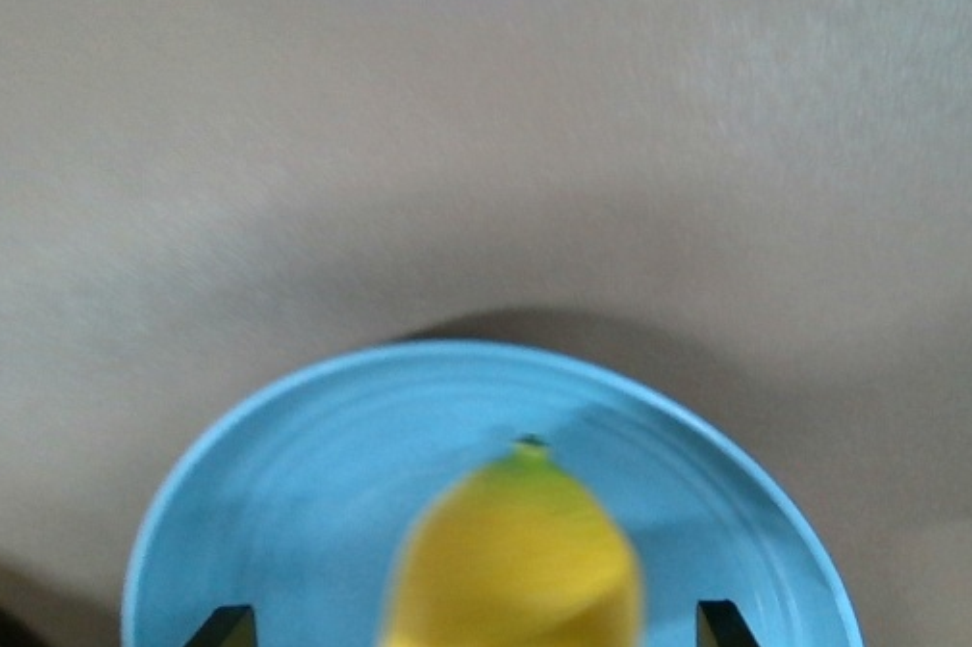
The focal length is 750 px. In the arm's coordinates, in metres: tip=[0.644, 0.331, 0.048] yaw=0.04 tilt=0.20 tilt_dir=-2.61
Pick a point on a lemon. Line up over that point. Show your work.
Lemon: at (514, 628)
Spot straight below the gripper: (479, 613)
Error right in the image ≈ 0.009 m
Error up in the image ≈ -0.001 m
Image right, in the arm's axes = (cos(yaw), sin(yaw)) = (cos(0.04), sin(0.04)) = (0.999, 0.040)
Image up, in the arm's axes = (-sin(yaw), cos(yaw)) = (-0.040, 0.999)
Move = error right * image right + error up * image up = 0.009 * (0.999, 0.040) + (-0.001) * (-0.040, 0.999) = (0.009, -0.001) m
New position = tip + move = (0.644, 0.331) + (0.009, -0.001) = (0.653, 0.330) m
Distance to move = sqrt(0.009^2 + (-0.001)^2) = 0.009 m
Lined up before the move (within 0.02 m)? 0.009 < 0.02, so yes
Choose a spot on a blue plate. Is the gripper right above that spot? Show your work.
Blue plate: at (293, 511)
Spot straight below the gripper: (479, 613)
Error right in the image ≈ -0.066 m
Error up in the image ≈ 0.000 m
Image right, in the arm's axes = (cos(yaw), sin(yaw)) = (cos(0.04), sin(0.04)) = (0.999, 0.040)
Image up, in the arm's axes = (-sin(yaw), cos(yaw)) = (-0.040, 0.999)
Move = error right * image right + error up * image up = -0.066 * (0.999, 0.040) + 0.000 * (-0.040, 0.999) = (-0.066, -0.003) m
New position = tip + move = (0.644, 0.331) + (-0.066, -0.003) = (0.578, 0.328) m
Distance to move = sqrt((-0.066)^2 + (-0.003)^2) = 0.066 m
Lined up (within 0.02 m)? 0.066 >= 0.02, so no
